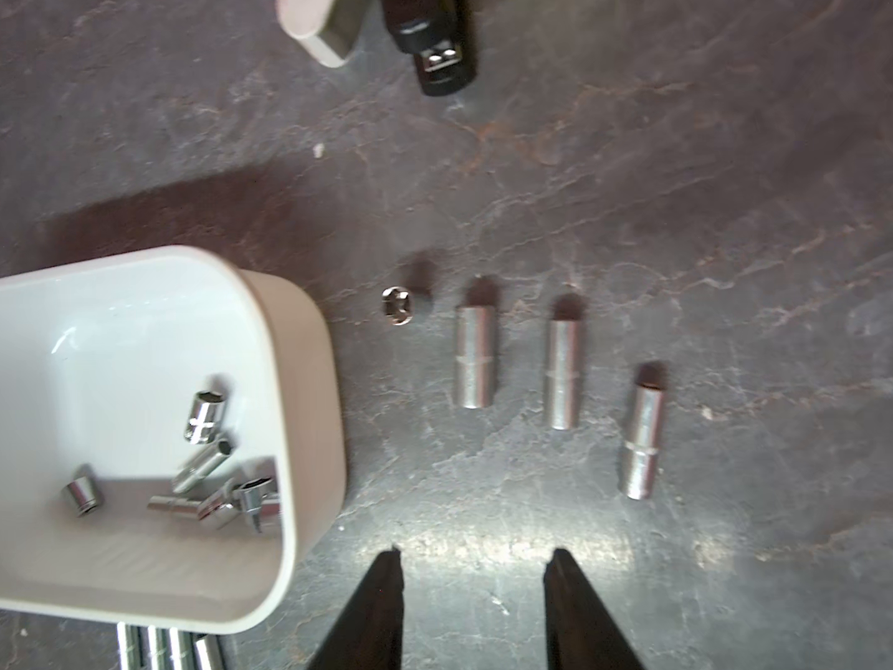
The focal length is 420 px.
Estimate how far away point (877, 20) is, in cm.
16.5
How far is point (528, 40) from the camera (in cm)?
19.9
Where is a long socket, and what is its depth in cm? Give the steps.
Location: (472, 318)
Opposite edges: (475, 306), (475, 407)
Apparent size = 407 - 306 = 101 px
Real size ≈ 4.5 cm
Distance from the camera = focal length × real size / apparent size = 420 × 4.5 / 101 = 18.7 cm
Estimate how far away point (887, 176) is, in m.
0.168
